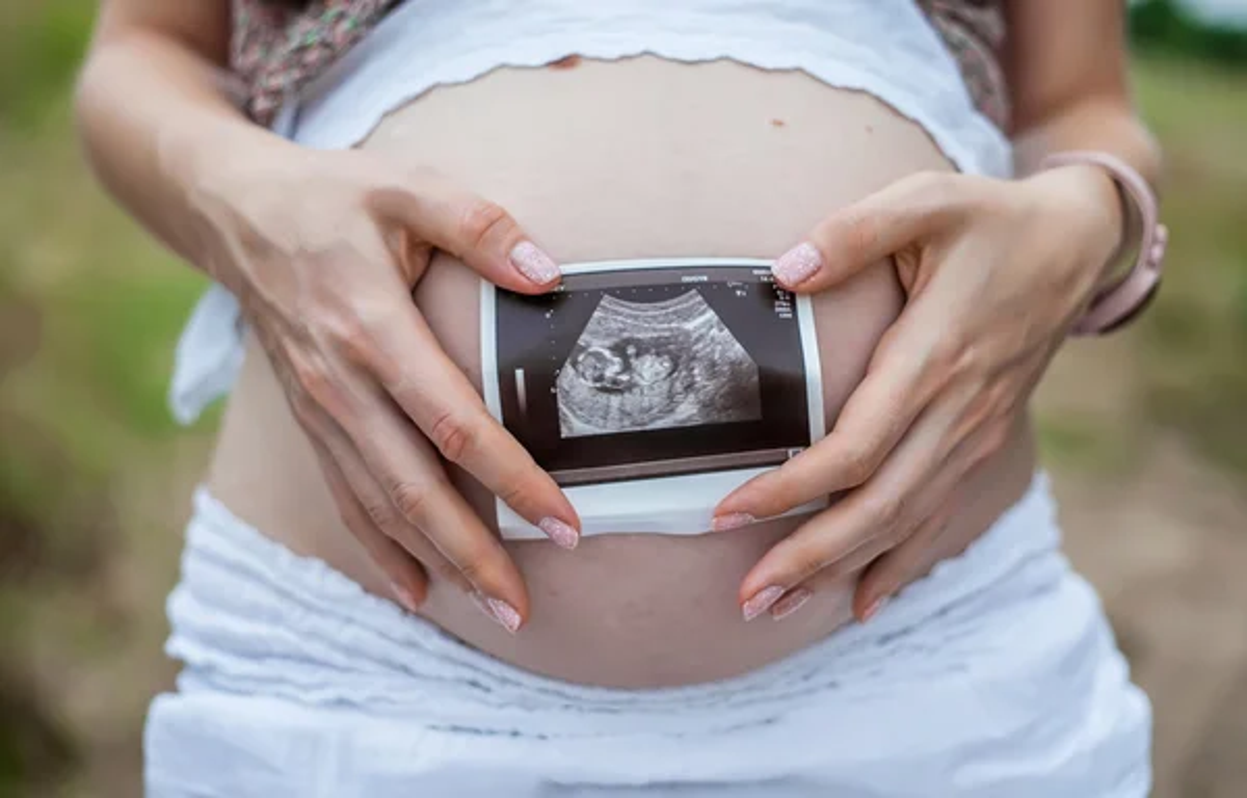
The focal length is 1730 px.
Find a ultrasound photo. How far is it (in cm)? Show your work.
Position in the image: (655, 370)
Edge pixels: (485, 370), (817, 370)
Size in the image = 817 - 485 = 332 px
True size: about 10.8 cm
Depth = focal length * true size / size in the image = 1730 * 10.8 / 332 = 56.3 cm
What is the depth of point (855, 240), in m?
0.571
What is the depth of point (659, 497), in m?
0.564
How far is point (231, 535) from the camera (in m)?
0.650
